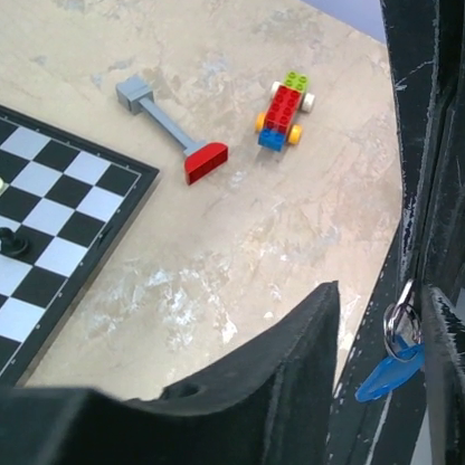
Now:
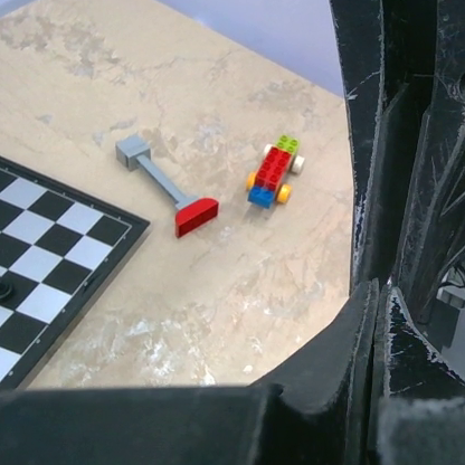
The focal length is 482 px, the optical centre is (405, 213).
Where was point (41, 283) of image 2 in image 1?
[56, 236]
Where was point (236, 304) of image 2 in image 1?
[252, 251]
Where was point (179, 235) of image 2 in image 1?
[190, 182]
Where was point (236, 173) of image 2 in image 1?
[244, 114]
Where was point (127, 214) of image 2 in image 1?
[135, 161]
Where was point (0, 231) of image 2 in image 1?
[8, 185]
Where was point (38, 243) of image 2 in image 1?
[48, 195]
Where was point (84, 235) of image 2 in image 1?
[93, 185]
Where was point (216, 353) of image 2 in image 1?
[235, 301]
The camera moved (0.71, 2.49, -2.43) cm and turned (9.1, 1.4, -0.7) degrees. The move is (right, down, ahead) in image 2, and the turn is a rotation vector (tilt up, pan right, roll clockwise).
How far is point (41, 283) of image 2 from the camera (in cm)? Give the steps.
In image 1: (56, 236)
Lens distortion: too large to triangulate
Estimated depth ≈ 52.3 cm
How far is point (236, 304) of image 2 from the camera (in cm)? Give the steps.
In image 1: (252, 251)
Lens distortion: small
Corrected for the turn = (252, 251) rotated by (-9.1, -1.4, 0.7) degrees = (234, 328)
Parallax in y = 328 − 304 = 24 px
Pixels from centre = 328 − 213 = 115 px
Depth = (focal length × move down − pixels from centre × move ahead) ÷ parallax = (482 × 2.49 − 115 × (-2.43)) ÷ 24 = (1200.18 − (-279.45)) ÷ 24 = 1479.63 ÷ 24 = 61.7 cm
